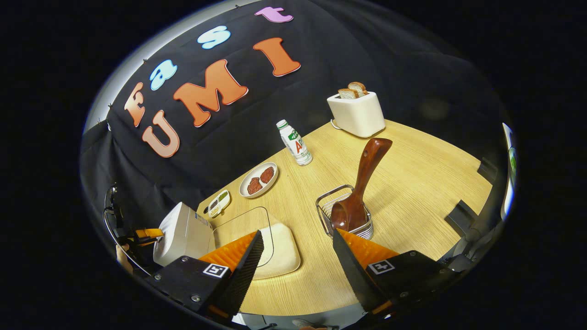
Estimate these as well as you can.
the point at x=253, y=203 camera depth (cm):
49.4
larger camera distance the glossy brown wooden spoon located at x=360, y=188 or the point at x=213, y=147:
point at x=213, y=147
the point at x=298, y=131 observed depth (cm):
76.8
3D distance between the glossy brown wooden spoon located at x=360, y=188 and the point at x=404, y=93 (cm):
82.2
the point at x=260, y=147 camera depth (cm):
77.8
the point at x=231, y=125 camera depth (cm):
67.3
